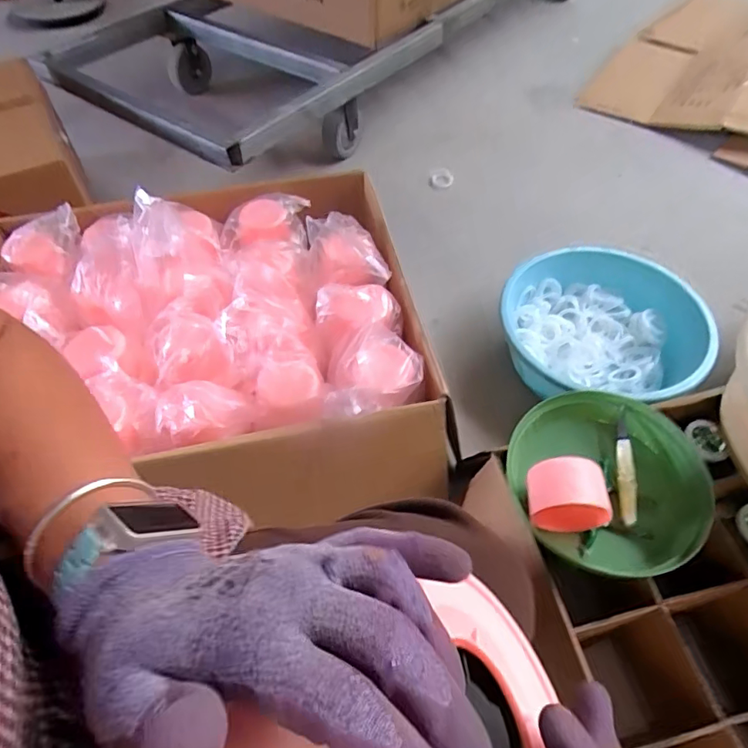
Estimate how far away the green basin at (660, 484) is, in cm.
63.9
